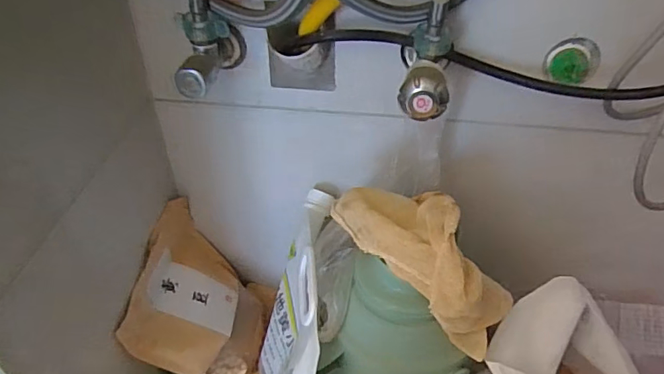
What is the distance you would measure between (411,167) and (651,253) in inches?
13.87

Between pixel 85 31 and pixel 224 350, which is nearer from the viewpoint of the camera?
pixel 85 31

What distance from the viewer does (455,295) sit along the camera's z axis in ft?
1.160

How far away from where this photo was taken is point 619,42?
404 millimetres

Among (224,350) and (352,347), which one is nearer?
(352,347)

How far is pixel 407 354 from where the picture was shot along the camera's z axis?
42.0cm

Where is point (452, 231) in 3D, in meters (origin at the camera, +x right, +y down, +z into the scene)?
(0.089, 0.033, 0.354)

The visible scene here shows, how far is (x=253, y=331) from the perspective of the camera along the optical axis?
58.9 centimetres

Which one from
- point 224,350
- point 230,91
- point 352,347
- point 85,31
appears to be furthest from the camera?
point 224,350

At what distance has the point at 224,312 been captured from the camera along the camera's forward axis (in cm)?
56.6

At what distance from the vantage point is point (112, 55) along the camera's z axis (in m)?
0.411

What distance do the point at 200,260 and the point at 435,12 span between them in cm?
39.1

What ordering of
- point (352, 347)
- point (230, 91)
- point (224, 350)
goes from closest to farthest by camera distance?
point (352, 347) < point (230, 91) < point (224, 350)

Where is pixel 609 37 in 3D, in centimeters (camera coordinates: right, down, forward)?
(23.5, -12.6, 40.7)

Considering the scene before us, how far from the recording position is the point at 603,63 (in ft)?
1.361

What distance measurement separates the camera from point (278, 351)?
503mm

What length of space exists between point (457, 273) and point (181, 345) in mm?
328

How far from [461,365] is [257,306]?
28.9 centimetres

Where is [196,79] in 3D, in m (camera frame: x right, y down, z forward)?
(-0.107, -0.085, 0.382)

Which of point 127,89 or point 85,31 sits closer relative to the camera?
point 85,31

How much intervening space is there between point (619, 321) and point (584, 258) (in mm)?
80

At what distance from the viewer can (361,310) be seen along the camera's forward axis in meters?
0.419

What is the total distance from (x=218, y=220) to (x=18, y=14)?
31.8 cm
